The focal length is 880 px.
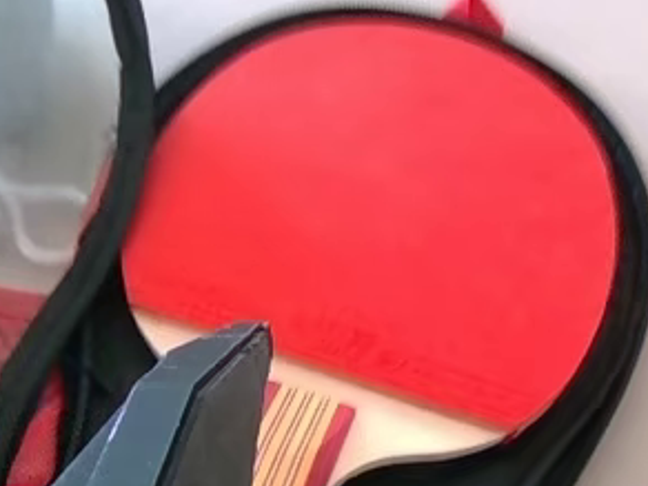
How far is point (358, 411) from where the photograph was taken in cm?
23.2

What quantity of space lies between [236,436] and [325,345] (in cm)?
13.1

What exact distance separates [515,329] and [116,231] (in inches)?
4.57

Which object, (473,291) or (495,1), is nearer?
(473,291)

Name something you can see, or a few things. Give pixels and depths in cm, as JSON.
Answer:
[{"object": "paddle", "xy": [378, 203], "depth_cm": 27.1}]

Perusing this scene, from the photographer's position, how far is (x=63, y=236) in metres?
0.296

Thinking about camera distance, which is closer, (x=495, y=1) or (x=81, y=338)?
(x=81, y=338)

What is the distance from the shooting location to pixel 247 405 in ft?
0.382

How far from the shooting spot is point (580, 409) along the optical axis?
0.241 meters

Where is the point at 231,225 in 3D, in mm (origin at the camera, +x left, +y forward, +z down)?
(26, 266, -5)

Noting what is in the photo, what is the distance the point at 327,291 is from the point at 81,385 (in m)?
0.070

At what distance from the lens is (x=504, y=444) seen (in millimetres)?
235

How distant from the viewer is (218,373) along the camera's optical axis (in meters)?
0.109

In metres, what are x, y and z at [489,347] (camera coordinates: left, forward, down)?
(-0.046, 0.242, 0.029)

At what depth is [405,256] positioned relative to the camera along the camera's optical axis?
25.9 centimetres

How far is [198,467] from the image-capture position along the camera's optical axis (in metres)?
0.099
